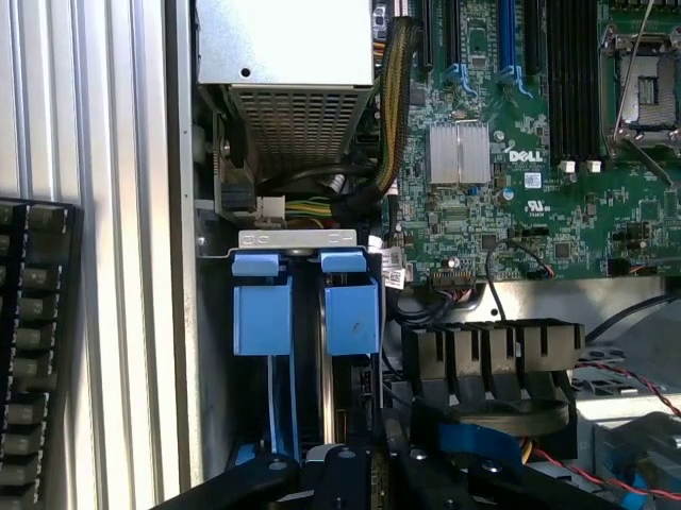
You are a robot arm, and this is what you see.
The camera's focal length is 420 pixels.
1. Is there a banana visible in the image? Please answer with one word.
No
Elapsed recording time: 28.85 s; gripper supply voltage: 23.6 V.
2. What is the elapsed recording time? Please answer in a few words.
28.85 s
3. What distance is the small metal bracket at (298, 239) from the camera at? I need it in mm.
The z-distance from the camera to the small metal bracket at (298, 239) is 156 millimeters.
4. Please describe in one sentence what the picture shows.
The picture shows the inside of an open computer case, with a green circuit board, a metal power supply, blue plastic parts and bundled cables, beside a ridged metallic surface and part of a dark keyboard.
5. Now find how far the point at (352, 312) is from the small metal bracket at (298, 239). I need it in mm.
Straight-line distance, the small metal bracket at (298, 239) to the point at (352, 312): 34 millimeters.
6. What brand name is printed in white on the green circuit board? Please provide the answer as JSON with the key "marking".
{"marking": "DELL"}
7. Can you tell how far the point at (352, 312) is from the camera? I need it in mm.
The depth at the point at (352, 312) is 159 millimeters.
